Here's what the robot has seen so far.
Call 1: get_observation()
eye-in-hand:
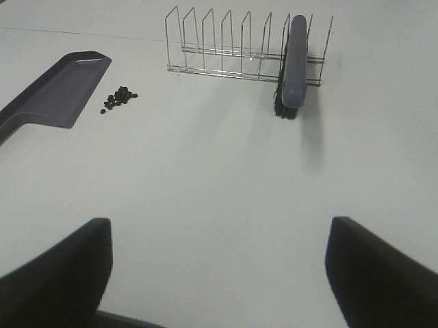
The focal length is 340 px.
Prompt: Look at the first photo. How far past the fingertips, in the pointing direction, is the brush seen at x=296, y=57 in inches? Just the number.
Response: 15.0

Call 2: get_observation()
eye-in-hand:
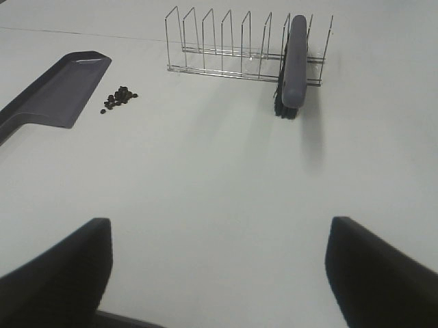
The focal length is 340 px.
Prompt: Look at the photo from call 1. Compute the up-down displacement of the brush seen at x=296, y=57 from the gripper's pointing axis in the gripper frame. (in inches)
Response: 1.0 up

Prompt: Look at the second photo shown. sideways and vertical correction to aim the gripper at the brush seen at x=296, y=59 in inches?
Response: 4.4 right and 0.9 up

